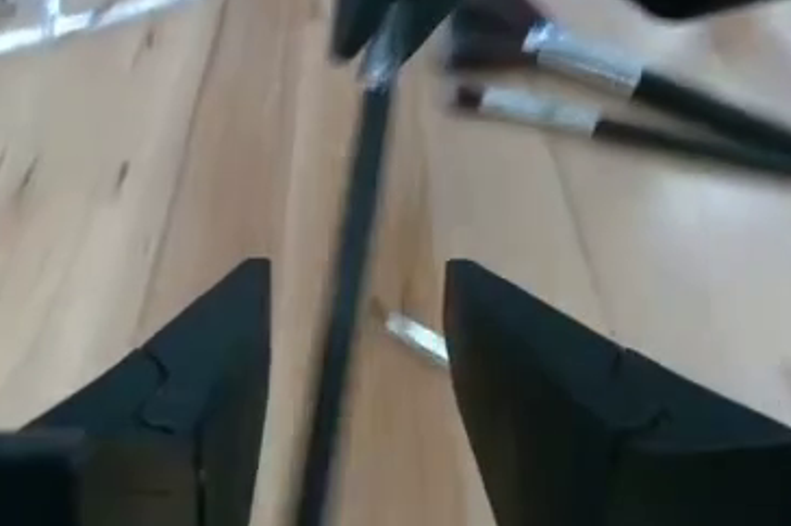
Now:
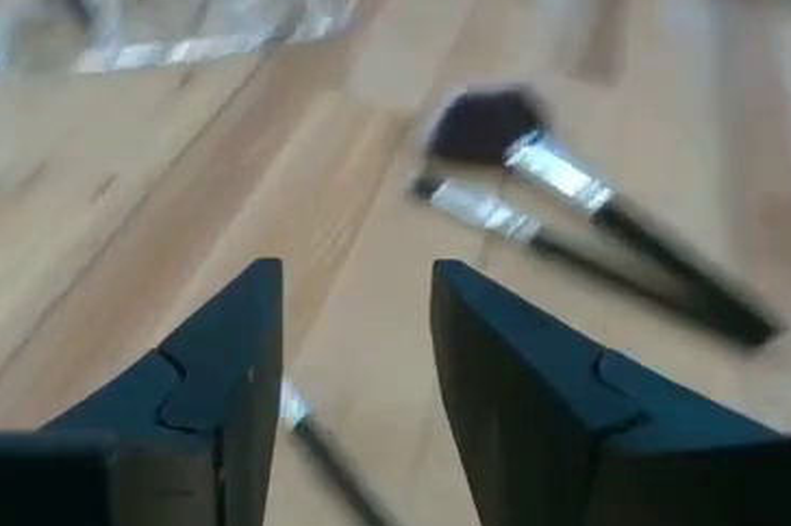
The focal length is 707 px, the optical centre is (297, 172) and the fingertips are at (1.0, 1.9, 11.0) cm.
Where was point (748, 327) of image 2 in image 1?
out of view
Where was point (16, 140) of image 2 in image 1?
out of view
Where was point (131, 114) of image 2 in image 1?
[105, 86]
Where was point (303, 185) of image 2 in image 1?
[343, 121]
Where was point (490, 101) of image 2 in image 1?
[487, 4]
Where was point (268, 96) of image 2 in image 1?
[253, 39]
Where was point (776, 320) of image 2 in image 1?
out of view
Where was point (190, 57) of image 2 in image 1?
[128, 15]
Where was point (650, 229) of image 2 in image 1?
[697, 94]
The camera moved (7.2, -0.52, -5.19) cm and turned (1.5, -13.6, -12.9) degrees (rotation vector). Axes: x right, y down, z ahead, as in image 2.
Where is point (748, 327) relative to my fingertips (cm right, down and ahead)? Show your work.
Match in image 1: out of view, so can't triangulate
Estimated depth: about 24.6 cm
Right of the camera: about 15.9 cm
Down from the camera: about 5.5 cm
From the fingertips = (right, down, depth) - fingertips = (15.9, 5.5, 24.6) - (1.0, 1.9, 11.0) = (14.9, 3.6, 13.6) cm
Between the fingers? no
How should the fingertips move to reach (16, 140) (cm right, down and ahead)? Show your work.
Match in image 1: out of view, so can't triangulate
Estimated depth: about 28.3 cm
Right of the camera = (x - centre x) * depth / focal length = (16 - 297) * 28.3 / 707 = -11.2 cm
Down from the camera = (y - centre y) * depth / focal length = (140 - 172) * 28.3 / 707 = -1.3 cm
From the fingertips = (right, down, depth) - fingertips = (-11.2, -1.3, 28.3) - (1.0, 1.9, 11.0) = (-12.2, -3.2, 17.3) cm
Between the fingers? no
